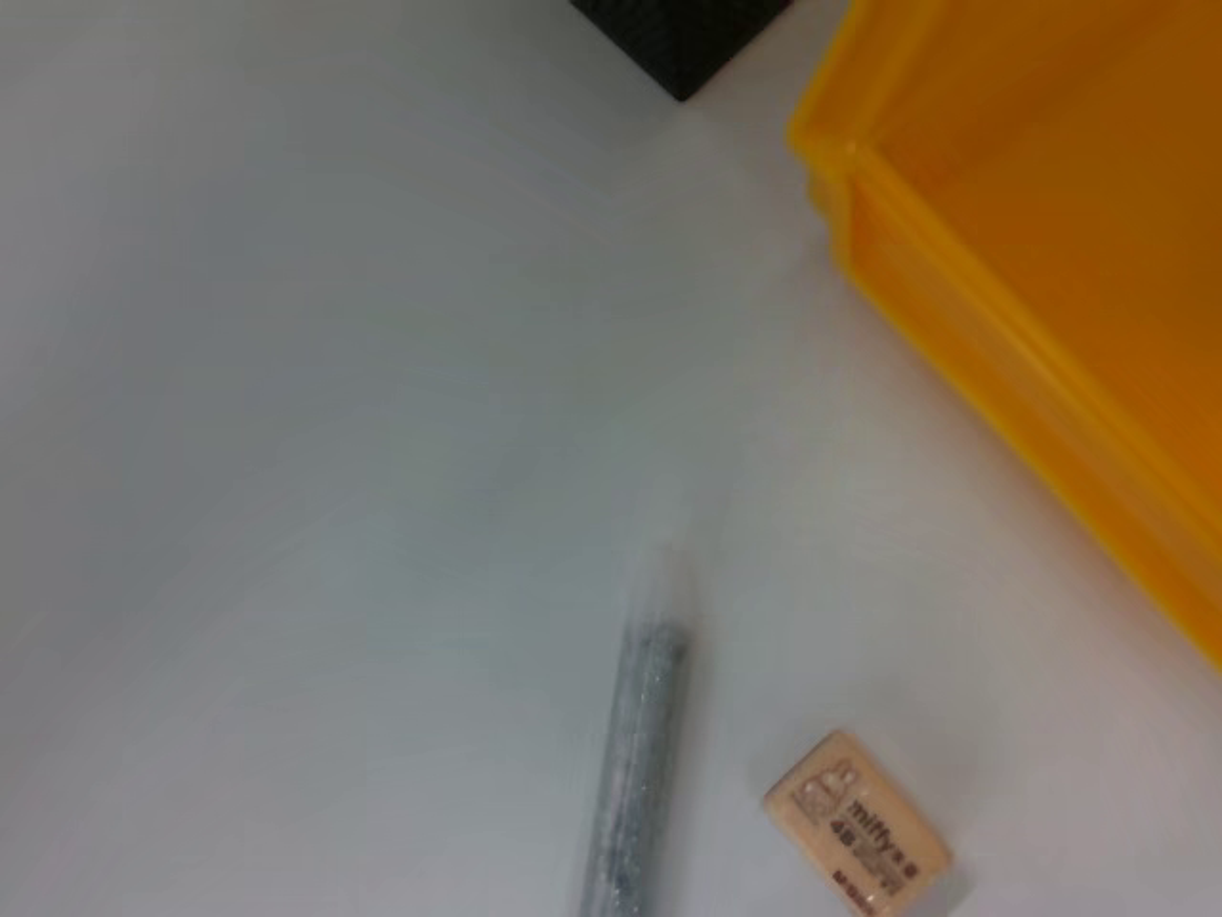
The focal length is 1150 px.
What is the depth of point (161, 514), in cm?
26.8
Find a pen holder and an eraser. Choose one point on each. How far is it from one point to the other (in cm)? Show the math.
Pen holder: pixel (688, 41), depth ≈ 24.9 cm
Eraser: pixel (860, 824), depth ≈ 22.5 cm
Gap across the image ≈ 16.3 cm
Depth gap = 24.9 − 22.5 = 2.4 cm
Distance = √(gap across the image² + depth gap²) = √(16.3² + 2.4²) = 16.5 cm
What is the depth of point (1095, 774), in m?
0.230
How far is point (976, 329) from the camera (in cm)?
20.3
